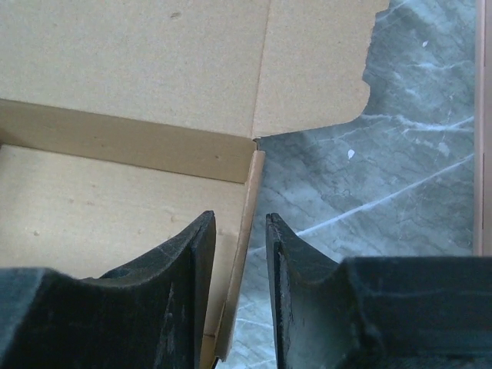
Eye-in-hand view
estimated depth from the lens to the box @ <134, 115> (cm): 13.1
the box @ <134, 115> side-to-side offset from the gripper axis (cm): 4.8 left
